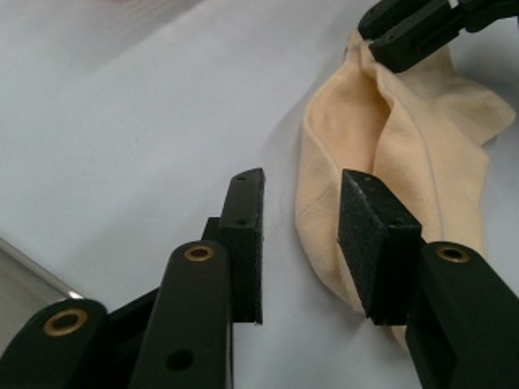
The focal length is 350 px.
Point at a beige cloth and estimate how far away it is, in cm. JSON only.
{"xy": [403, 127], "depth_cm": 15.8}
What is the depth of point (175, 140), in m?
0.156
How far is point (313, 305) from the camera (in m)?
0.139
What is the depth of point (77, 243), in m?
0.126
